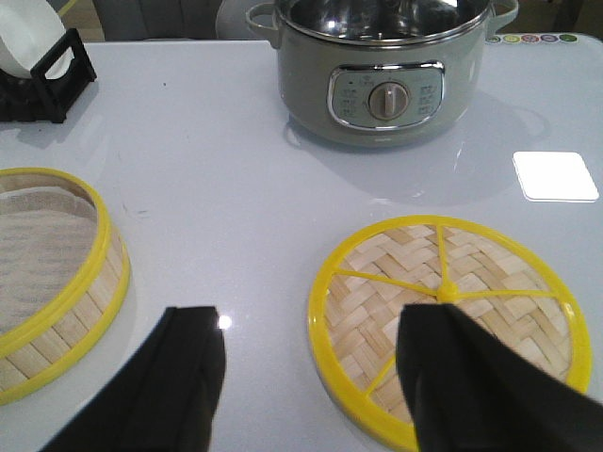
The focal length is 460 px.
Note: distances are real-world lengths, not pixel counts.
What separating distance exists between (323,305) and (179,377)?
312mm

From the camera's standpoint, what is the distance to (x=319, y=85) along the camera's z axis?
1.632 feet

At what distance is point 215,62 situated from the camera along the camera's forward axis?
730 mm

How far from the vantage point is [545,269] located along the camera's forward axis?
0.404 metres

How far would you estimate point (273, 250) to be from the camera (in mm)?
461

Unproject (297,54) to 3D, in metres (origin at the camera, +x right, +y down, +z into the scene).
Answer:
(-0.001, -0.172, 0.498)

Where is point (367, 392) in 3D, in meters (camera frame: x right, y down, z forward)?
(0.050, 0.128, 0.336)

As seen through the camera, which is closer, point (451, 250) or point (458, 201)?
point (451, 250)

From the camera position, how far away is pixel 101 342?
15.74 inches

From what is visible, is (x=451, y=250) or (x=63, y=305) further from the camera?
(x=451, y=250)

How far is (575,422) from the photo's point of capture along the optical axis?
0.216ft

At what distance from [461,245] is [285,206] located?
0.185 m

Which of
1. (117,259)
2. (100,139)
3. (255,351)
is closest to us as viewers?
(255,351)

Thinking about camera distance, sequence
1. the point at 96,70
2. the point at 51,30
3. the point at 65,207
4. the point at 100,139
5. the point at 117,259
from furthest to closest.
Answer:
the point at 96,70, the point at 51,30, the point at 100,139, the point at 65,207, the point at 117,259

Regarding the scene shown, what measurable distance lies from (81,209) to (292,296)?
22.6 centimetres

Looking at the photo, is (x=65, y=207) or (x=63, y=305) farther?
(x=65, y=207)

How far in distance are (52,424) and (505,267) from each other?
383mm

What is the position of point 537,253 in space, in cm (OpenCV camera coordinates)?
(22.6, 3.7, 44.3)

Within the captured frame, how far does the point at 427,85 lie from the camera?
0.474 metres

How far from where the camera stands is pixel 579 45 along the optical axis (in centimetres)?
70.7

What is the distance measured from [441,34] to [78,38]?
506mm

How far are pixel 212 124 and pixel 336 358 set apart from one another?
37.4 cm

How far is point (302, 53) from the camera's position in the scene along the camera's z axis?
1.605ft
